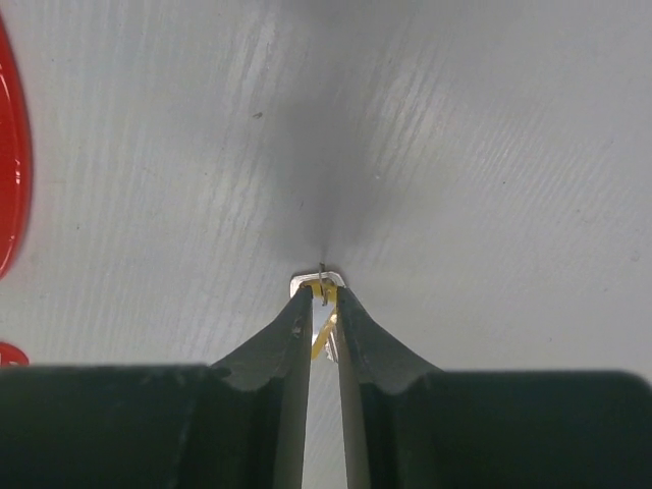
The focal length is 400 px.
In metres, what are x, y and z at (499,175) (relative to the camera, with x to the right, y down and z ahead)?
(0.065, -0.028, 0.148)

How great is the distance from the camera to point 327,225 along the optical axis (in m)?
0.157

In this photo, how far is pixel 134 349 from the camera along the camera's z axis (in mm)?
186

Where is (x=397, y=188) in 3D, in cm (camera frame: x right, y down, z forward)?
(2.7, -2.3, 15.0)

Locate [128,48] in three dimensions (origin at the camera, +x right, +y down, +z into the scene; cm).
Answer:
(-6.4, -6.5, 12.6)

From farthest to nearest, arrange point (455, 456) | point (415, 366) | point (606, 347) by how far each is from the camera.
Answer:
point (606, 347) → point (415, 366) → point (455, 456)

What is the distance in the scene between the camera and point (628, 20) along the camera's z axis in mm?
125

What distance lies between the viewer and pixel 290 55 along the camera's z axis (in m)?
0.128

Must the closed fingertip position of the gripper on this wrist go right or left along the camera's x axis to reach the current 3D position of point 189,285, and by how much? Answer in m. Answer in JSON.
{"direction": "left", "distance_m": 0.057}

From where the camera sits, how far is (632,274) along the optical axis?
17.0cm

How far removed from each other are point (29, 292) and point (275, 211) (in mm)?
115

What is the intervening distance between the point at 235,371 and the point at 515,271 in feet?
0.447

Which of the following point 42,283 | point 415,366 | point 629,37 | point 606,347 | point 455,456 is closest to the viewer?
point 455,456

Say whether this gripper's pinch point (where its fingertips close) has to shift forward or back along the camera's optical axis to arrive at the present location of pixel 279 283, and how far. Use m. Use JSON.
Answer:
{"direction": "forward", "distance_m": 0.020}

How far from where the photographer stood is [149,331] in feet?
0.592

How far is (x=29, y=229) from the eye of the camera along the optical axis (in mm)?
155

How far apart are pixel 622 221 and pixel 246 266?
154 mm

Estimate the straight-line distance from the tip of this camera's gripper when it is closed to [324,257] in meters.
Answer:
0.020

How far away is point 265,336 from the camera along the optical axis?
96mm

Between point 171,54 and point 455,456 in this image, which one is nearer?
point 455,456

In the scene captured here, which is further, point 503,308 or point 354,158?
point 503,308

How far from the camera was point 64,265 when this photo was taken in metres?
0.163

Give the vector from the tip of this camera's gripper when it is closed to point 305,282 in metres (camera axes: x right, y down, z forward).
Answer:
(-0.008, -0.004, 0.018)

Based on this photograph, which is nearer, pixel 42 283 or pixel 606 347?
pixel 42 283

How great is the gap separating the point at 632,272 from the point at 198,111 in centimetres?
18.8

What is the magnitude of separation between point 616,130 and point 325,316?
131mm
